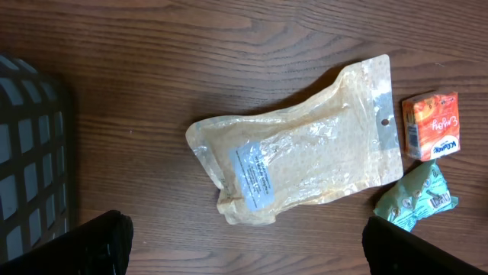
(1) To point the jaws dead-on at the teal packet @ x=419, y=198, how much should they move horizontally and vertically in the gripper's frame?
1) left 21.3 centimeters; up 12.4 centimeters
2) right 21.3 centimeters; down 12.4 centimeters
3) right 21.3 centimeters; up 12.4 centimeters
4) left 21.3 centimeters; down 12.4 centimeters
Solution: 2
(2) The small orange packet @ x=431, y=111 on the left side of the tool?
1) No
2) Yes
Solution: 1
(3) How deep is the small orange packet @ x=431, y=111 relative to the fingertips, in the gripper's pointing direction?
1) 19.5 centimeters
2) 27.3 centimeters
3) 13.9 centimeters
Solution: 1
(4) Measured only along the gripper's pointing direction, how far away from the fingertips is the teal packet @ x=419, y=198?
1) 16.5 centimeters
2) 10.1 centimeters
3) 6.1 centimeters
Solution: 1
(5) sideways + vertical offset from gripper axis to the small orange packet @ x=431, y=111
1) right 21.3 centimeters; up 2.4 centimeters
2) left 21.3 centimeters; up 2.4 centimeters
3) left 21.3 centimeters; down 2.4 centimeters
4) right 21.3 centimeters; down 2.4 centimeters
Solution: 4
